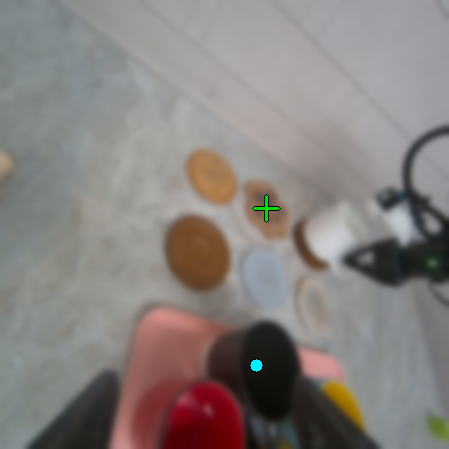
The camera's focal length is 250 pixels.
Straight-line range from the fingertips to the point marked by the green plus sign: 44.7 centimeters.
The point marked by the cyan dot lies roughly 24.8 centimeters from the fingertips.
